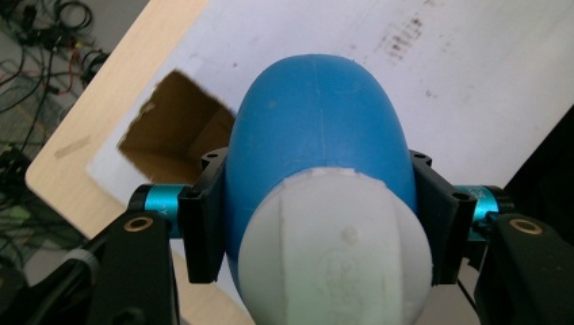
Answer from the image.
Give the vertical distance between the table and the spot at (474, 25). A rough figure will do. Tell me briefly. It's 0 millimeters up.
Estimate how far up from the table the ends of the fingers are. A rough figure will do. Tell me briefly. The tips are 318 millimeters up.
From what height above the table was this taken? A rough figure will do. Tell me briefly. The camera is at 432 millimeters.
